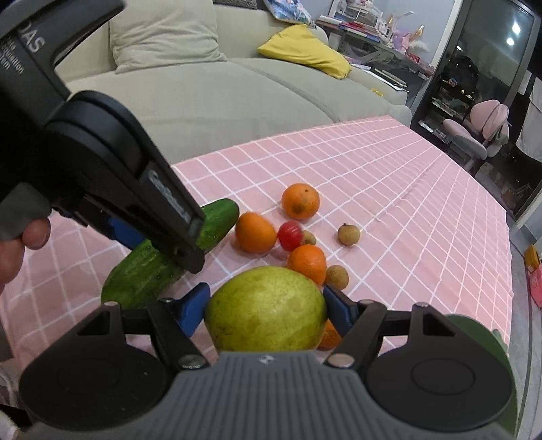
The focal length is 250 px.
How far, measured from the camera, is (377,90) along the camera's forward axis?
1171 mm

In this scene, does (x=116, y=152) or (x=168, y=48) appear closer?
(x=116, y=152)

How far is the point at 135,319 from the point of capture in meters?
0.081

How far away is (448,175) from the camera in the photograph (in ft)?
2.017

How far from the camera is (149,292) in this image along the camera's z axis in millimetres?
148

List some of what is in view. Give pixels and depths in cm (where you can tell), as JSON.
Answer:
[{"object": "pink chair", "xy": [480, 125]}, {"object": "beige sofa", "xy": [237, 95], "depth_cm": 57.1}, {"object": "cucumber", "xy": [142, 275], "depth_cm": 14.7}, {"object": "large yellow-green pear", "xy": [266, 310], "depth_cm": 10.3}, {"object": "yellow cushion", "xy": [304, 50], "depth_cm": 101.5}, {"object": "small red fruit", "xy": [290, 235], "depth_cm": 25.1}]

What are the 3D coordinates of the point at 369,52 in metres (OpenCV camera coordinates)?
(0.746, -1.300, 1.437)

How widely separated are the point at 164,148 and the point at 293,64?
0.899 m

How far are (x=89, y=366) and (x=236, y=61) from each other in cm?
110.5

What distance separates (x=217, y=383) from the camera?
4.8 cm

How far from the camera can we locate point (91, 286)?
19.1 centimetres

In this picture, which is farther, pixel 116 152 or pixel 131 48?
pixel 131 48

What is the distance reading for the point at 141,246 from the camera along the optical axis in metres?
0.159

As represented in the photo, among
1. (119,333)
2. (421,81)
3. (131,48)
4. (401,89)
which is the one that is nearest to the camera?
(119,333)

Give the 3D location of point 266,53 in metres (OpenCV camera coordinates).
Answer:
(-0.008, -0.840, 1.015)

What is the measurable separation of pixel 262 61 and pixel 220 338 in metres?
1.106

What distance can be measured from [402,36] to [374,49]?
903 mm

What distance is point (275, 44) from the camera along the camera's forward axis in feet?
3.307
